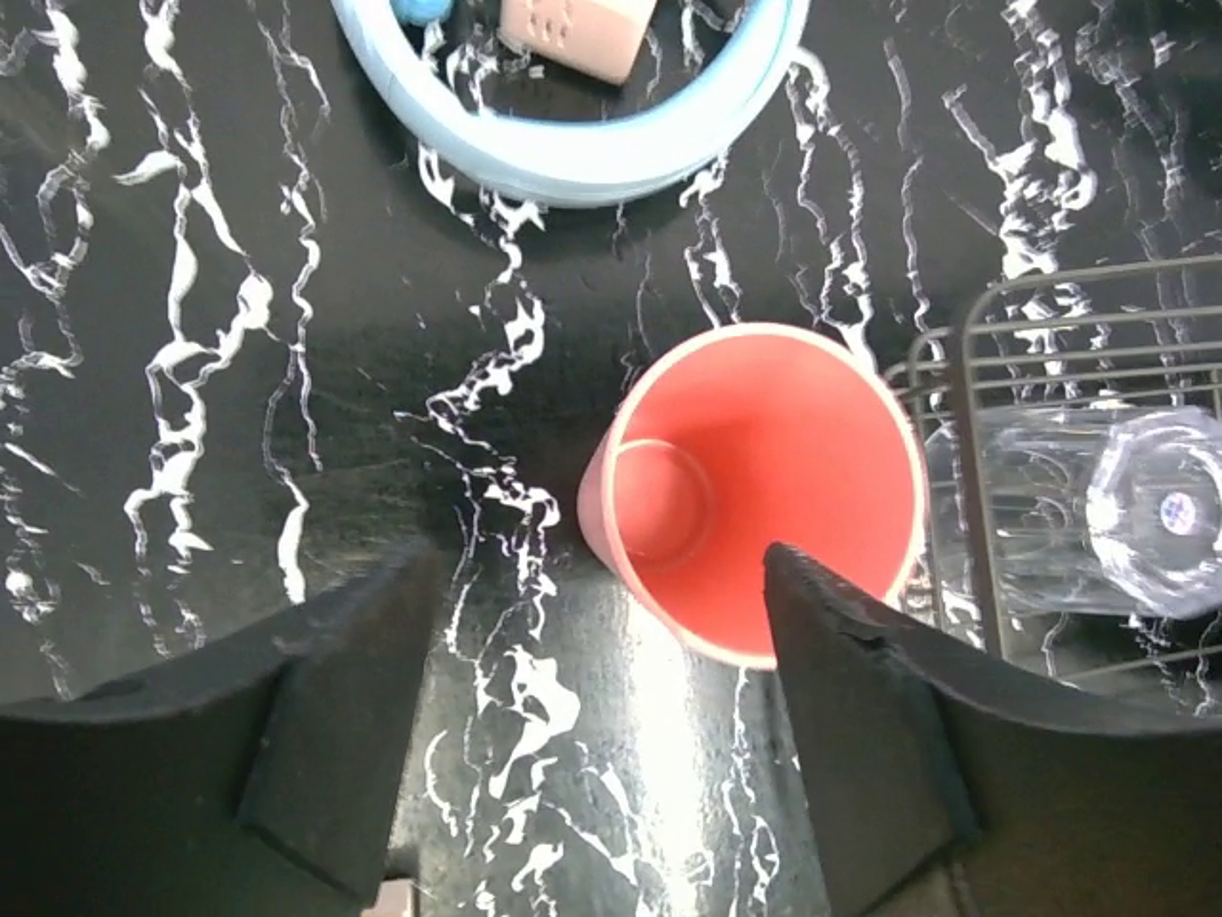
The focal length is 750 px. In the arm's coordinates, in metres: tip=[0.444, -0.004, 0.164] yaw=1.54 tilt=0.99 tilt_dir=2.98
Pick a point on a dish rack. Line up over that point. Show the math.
Dish rack: at (1110, 335)
Going straight down, the gripper lands at: (532, 553)
Error right in the picture ≈ 0.285 m
Error up in the picture ≈ 0.112 m
Picture right, in the arm's axes = (cos(yaw), sin(yaw)) = (cos(1.54), sin(1.54)) = (0.031, 1.000)
Picture up, in the arm's axes = (-sin(yaw), cos(yaw)) = (-1.000, 0.031)
Move = error right × picture right + error up × picture up = 0.285 × (0.031, 1.000) + 0.112 × (-1.000, 0.031) = (-0.103, 0.288) m
Target = tip + move = (0.444, -0.004) + (-0.103, 0.288) = (0.341, 0.284) m
Length of the move = √((-0.103)² + 0.288²) = 0.306 m
Lined up to begin with (within 0.02 m)? 0.306 ≥ 0.02, so no
